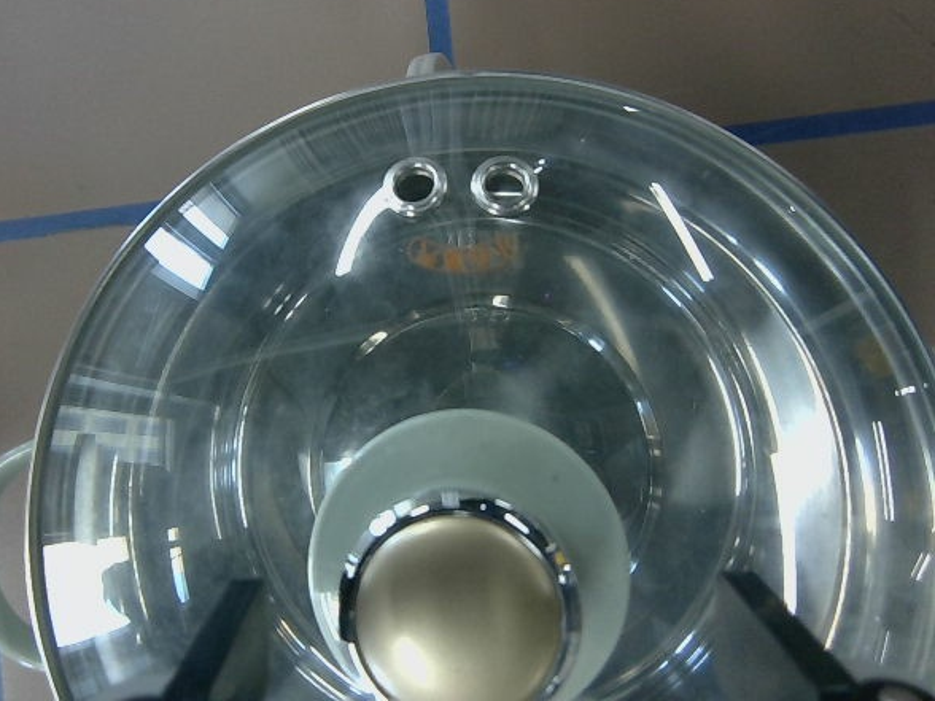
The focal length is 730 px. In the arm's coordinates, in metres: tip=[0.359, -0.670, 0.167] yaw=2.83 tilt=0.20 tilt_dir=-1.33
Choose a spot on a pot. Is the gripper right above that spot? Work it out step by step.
Pot: at (466, 455)
Where the gripper would land: (485, 590)
Error right in the picture ≈ -0.003 m
Error up in the picture ≈ 0.030 m
Picture right, in the arm's axes = (cos(yaw), sin(yaw)) = (cos(2.83), sin(2.83)) = (-0.952, 0.307)
Picture up, in the arm's axes = (-sin(yaw), cos(yaw)) = (-0.307, -0.952)
Move = error right * picture right + error up * picture up = -0.003 * (-0.952, 0.307) + 0.030 * (-0.307, -0.952) = (-0.006, -0.029) m
New position = tip + move = (0.359, -0.670) + (-0.006, -0.029) = (0.353, -0.699) m
Length of the move = sqrt((-0.006)^2 + (-0.029)^2) = 0.030 m
Lined up (within 0.02 m)? 0.030 >= 0.02, so no
